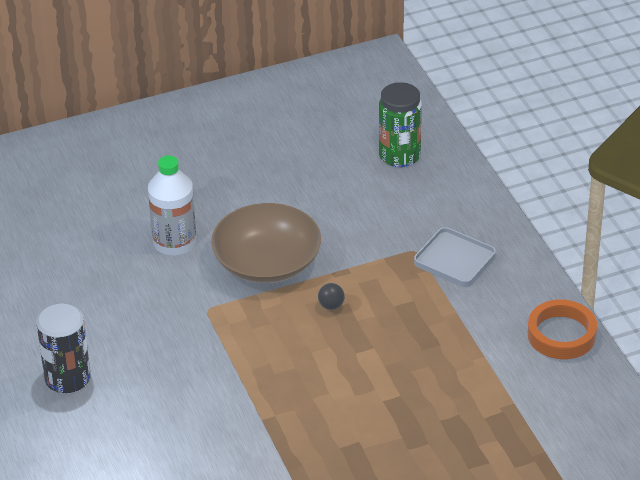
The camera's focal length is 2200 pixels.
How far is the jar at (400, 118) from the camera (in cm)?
353.6
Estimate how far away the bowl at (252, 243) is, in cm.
331.0
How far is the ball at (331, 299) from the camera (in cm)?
321.5
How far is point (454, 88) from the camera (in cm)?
500.3
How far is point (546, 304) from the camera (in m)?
3.212
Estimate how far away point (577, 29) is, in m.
5.159
